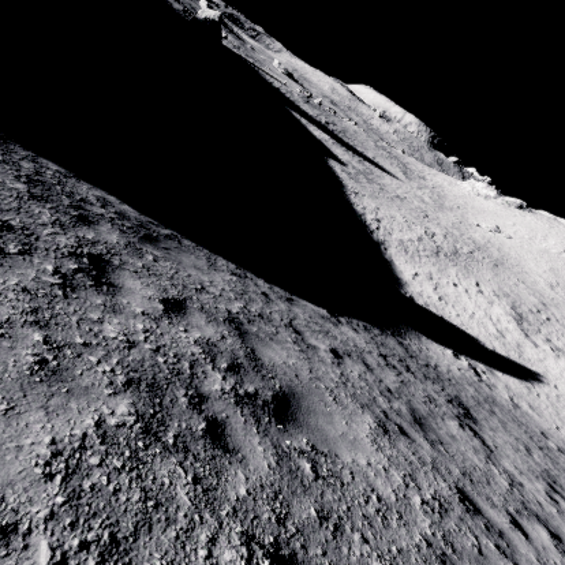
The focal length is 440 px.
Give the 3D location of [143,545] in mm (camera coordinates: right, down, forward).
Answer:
(-758, 1447, 2344)

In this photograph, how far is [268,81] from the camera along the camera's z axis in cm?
7057

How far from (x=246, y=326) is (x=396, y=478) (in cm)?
305

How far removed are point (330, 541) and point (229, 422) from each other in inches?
52.1

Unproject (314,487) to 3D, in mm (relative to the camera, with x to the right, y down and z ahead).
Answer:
(300, 1899, 3911)

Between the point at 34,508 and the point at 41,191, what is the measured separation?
522 centimetres

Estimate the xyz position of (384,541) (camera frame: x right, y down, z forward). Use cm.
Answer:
(92, 234, 379)

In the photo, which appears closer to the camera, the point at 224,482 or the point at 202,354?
the point at 224,482

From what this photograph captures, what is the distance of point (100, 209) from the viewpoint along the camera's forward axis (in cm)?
735

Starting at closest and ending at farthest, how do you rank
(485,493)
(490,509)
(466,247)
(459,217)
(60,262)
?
(60,262)
(490,509)
(485,493)
(466,247)
(459,217)

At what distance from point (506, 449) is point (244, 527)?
942 centimetres

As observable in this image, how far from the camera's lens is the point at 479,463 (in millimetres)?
7877

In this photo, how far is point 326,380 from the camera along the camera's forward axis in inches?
272

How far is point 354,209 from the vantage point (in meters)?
36.3

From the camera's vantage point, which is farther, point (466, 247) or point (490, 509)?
point (466, 247)

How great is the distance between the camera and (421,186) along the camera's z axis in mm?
69005

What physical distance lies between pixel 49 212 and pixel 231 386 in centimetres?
340

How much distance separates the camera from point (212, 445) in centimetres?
352

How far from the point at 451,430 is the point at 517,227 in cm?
6506

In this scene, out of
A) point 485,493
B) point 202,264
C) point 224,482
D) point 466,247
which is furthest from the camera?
point 466,247

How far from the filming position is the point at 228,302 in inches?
290

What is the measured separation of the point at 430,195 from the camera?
2608 inches

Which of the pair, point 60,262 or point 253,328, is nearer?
point 60,262
